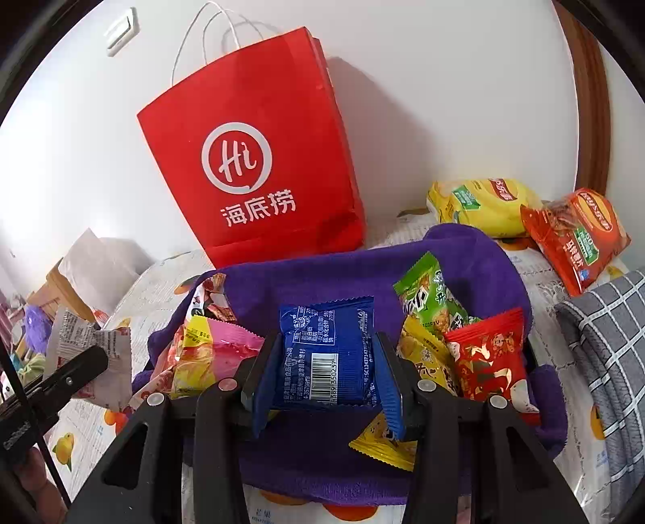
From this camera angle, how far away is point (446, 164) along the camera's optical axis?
32.4 cm

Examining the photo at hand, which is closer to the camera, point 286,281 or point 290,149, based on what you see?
point 290,149

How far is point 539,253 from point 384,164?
0.821ft

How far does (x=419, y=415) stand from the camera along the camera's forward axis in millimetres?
65

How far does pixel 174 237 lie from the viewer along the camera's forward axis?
1.478 ft

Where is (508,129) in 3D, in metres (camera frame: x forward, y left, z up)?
(0.265, -0.286, 0.228)

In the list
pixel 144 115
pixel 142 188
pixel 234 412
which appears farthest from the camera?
pixel 142 188

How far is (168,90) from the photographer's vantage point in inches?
6.85

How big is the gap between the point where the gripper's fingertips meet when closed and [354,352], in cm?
2.3

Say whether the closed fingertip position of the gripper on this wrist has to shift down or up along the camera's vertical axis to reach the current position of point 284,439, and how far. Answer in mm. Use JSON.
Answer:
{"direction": "down", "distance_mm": 79}

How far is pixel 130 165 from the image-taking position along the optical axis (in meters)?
0.344

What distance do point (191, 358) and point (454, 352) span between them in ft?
0.561

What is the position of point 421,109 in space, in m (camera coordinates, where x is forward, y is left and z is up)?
(0.277, -0.132, 0.232)

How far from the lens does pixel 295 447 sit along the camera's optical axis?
0.455 ft

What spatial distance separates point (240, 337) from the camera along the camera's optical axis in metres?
0.163

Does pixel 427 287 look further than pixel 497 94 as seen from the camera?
No

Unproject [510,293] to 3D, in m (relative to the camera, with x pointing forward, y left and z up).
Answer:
(0.153, -0.139, -0.015)

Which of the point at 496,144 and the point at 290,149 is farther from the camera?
the point at 496,144

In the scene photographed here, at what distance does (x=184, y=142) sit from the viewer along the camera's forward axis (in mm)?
218

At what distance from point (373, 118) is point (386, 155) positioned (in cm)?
6.0

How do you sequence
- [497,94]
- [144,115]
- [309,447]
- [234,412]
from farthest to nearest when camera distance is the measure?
[497,94]
[144,115]
[309,447]
[234,412]

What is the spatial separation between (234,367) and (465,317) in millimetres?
164

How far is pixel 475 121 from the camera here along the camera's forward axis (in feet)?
0.891

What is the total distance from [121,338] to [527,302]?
30.0cm

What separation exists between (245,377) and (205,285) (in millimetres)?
158

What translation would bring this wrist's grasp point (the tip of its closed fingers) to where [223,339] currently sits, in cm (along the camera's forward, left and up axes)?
(4.1, 7.9, -1.3)

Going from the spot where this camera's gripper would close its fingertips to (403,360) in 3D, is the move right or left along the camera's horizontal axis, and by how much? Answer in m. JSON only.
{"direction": "right", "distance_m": 0.030}
